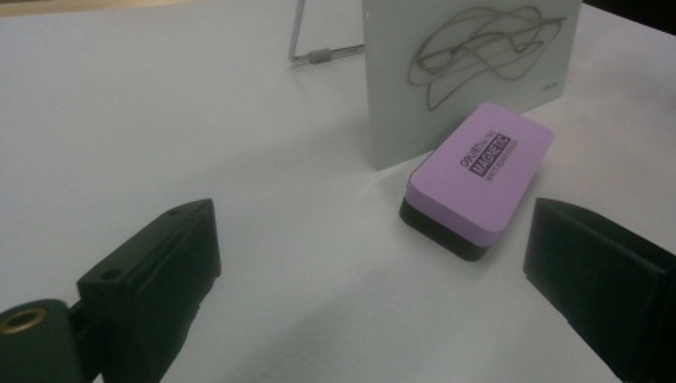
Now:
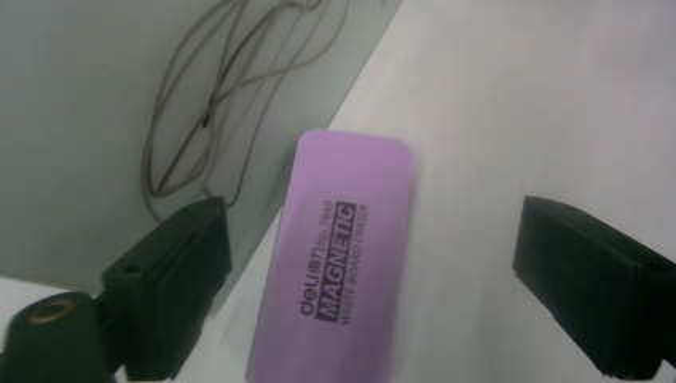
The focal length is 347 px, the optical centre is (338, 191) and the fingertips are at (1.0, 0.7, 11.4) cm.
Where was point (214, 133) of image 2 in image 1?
[451, 60]
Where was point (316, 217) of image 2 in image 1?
[483, 133]
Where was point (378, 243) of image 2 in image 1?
[515, 169]
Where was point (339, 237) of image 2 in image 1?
[495, 146]
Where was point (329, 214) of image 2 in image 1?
[491, 135]
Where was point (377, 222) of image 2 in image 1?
[519, 155]
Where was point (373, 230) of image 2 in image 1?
[516, 157]
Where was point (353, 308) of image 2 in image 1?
[495, 177]
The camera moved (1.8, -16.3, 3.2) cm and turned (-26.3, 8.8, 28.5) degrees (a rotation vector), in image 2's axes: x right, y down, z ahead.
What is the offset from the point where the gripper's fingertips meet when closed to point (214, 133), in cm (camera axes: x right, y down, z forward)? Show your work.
Match in image 1: (451, 60)
Lens distortion: small
Without the rotation = (451, 60) rotated by (26.3, -8.8, -28.5) degrees = (277, -212)
Parallax in y = -212 - 133 = -345 px
Pixels from centre = -212 - 191 = -403 px
Depth = (focal length * move down - pixels from centre * move ahead) / parallax = (347 * (-16.3) - (-403) * 3.2) / (-345) = (-5656.1 - (-1289.6)) / (-345) = -4366.5 / (-345) = 12.7 cm
Right of the camera = (x - centre x) * depth / focal length = (214 - 338) * 12.7 / 347 = -4.5 cm
Down from the camera = (y - centre y) * depth / focal length = (133 - 191) * 12.7 / 347 = -2.1 cm
Offset = (right, down, depth) - fingertips = (-4.5, -2.1, 12.7) - (1.0, 0.7, 11.4) = (-5.5, -2.8, 1.3) cm
Between the fingers? no
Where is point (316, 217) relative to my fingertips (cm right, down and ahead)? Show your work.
Match in image 1: (483, 133)
Lens distortion: small
Without the rotation = (483, 133) rotated by (26.3, -8.8, -28.5) degrees = (355, -113)
Parallax in y = -113 - 217 = -330 px
Pixels from centre = -113 - 191 = -304 px
Depth = (focal length * move down - pixels from centre * move ahead) / parallax = (347 * (-16.3) - (-304) * 3.2) / (-330) = (-5656.1 - (-972.8)) / (-330) = -4683.3 / (-330) = 14.2 cm
Right of the camera = (x - centre x) * depth / focal length = (316 - 338) * 14.2 / 347 = -0.9 cm
Down from the camera = (y - centre y) * depth / focal length = (217 - 191) * 14.2 / 347 = 1.1 cm
Offset = (right, down, depth) - fingertips = (-0.9, 1.1, 14.2) - (1.0, 0.7, 11.4) = (-1.9, 0.4, 2.8) cm
Between the fingers? no
